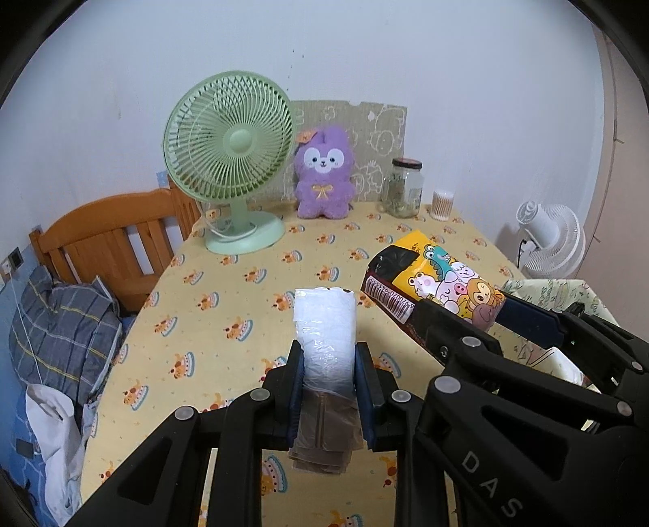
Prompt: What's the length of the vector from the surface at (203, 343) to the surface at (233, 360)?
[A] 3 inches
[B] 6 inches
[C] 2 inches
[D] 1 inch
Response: C

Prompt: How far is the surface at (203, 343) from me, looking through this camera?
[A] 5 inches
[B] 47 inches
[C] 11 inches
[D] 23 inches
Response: C

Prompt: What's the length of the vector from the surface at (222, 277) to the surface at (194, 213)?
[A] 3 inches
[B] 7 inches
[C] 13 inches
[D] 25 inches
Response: C

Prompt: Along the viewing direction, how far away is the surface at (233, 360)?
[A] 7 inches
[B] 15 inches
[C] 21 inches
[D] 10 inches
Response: D

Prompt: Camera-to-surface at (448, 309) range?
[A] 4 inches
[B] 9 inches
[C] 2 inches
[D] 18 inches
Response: A

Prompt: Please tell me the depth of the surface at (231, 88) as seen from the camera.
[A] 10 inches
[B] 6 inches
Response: A

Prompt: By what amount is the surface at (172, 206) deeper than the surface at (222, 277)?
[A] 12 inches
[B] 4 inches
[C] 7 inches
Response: C

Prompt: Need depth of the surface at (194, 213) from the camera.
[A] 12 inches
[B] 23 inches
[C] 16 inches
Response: B

